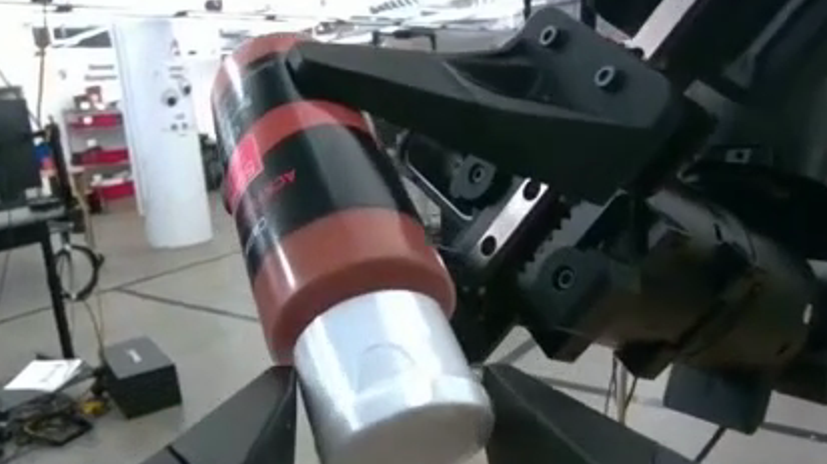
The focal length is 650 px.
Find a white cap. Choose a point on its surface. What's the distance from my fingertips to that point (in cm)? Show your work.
Where the fingertips would meet: at (393, 389), depth ≈ 11.0 cm
White cap: at (393, 393), depth ≈ 9.1 cm
Forward = object depth − fingertip depth = 9.1 − 11.0 = -1.9 cm
Right of the fingertips ≈ -0.2 cm
Down from the fingertips ≈ -0.3 cm
Total distance = √(forward² + right² + down²) = √((-1.9)² + (-0.2)² + (-0.3)²) = 1.9 cm
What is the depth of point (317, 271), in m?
0.106
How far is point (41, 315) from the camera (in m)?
4.570
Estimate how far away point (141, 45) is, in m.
5.611
